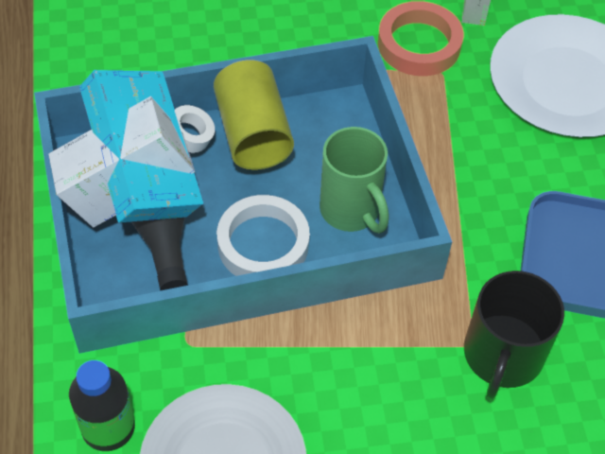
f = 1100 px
Prompt: How far does the camera sit from the mug at 351,193?
Response: 1.18 meters

Prompt: how far the mug at 351,193 from pixel 130,56
Response: 0.38 meters

Prompt: Please report the distance between the lens and pixel 579,188.
Response: 1.29 meters

Prompt: Measure how far pixel 579,188 and pixel 359,292 are from each other.
Response: 0.30 meters

Prompt: How far into the scene is pixel 236,288, counting from the camera?
Response: 1.12 meters

Prompt: Give me the range from the camera to pixel 488,292.
Response: 1.12 meters

